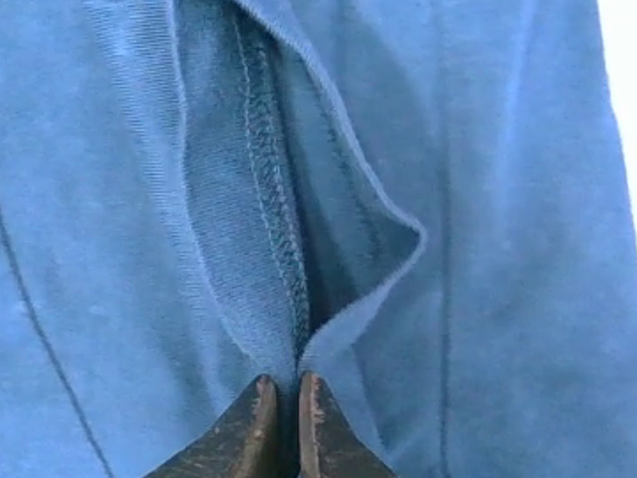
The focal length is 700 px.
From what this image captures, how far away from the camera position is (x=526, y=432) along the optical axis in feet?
0.614

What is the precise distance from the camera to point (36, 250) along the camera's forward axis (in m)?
0.157

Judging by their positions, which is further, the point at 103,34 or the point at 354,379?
the point at 354,379

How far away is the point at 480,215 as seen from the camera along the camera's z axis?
0.557 feet

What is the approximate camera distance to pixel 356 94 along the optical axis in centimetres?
16.2

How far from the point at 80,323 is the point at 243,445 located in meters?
0.075

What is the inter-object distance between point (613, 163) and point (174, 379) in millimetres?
120

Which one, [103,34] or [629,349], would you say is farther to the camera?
[629,349]

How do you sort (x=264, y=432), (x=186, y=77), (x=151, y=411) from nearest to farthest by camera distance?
(x=264, y=432), (x=186, y=77), (x=151, y=411)

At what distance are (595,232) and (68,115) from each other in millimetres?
129

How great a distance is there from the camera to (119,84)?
0.502 feet

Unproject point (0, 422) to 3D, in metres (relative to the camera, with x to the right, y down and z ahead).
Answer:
(-0.077, 0.044, 0.163)

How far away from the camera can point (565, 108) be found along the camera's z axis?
168 millimetres

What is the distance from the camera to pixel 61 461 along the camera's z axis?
0.554 ft

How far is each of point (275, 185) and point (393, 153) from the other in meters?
0.030

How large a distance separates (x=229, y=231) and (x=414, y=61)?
5.7cm

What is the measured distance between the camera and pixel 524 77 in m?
0.164

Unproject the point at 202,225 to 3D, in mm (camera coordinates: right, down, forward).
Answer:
(-25, -3, 149)

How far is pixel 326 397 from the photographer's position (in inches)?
4.98

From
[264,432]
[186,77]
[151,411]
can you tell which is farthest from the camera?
[151,411]

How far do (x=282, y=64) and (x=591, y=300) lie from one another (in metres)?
0.099

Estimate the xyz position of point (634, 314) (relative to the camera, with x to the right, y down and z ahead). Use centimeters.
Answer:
(8.4, 2.0, 18.4)

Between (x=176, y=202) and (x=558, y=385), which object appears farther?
(x=558, y=385)
